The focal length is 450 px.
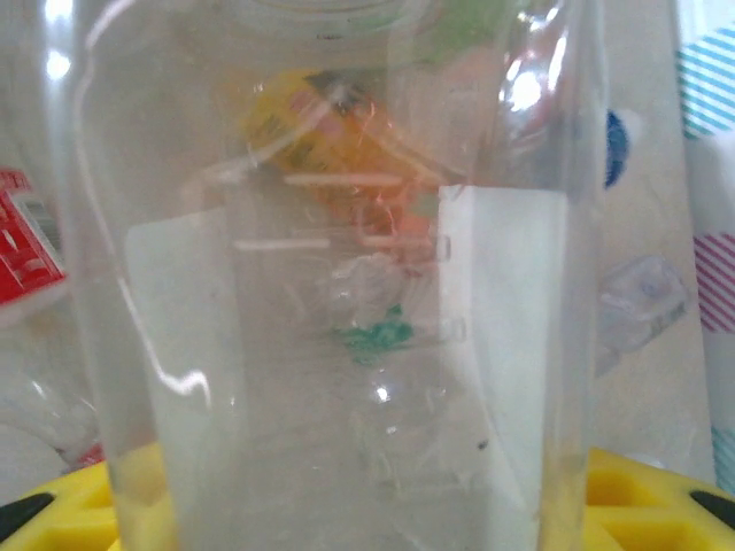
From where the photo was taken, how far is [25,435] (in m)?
0.196

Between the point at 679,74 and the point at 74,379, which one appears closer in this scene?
the point at 74,379

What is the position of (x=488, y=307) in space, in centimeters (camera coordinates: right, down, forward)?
(5.2, 1.2, 18.7)

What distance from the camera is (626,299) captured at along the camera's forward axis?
293 mm

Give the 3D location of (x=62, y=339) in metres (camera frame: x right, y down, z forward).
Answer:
(-0.137, 0.028, 0.204)

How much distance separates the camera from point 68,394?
204 mm

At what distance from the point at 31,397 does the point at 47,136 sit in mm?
119

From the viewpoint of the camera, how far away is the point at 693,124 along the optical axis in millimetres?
407

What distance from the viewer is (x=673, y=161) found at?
15.68 inches

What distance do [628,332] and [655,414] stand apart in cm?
13.4

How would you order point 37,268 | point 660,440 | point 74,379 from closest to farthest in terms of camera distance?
point 37,268
point 74,379
point 660,440

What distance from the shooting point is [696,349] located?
15.63 inches

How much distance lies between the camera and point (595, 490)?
0.066 metres

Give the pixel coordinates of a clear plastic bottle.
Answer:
(345,287)

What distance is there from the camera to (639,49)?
38.7 centimetres

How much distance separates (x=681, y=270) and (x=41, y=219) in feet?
1.515

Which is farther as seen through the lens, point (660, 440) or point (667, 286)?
point (660, 440)

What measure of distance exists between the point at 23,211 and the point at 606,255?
37.1cm
